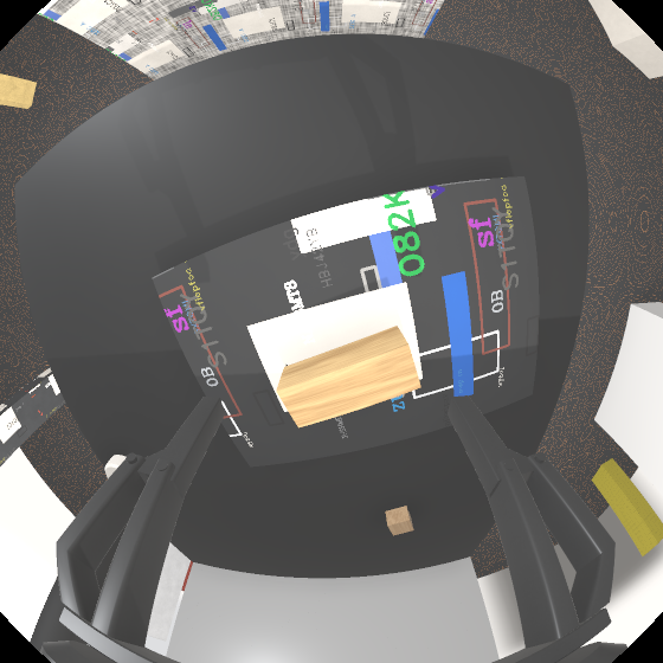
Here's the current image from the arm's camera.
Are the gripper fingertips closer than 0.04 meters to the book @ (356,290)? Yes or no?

No.

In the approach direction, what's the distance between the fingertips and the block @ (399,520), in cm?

~4.9 centimeters.

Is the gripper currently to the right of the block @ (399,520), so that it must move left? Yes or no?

No.

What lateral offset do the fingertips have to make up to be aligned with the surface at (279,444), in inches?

1.7 inches to the left.

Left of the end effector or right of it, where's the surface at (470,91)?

Right.

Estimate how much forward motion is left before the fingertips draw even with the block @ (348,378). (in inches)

~1.0 inches.

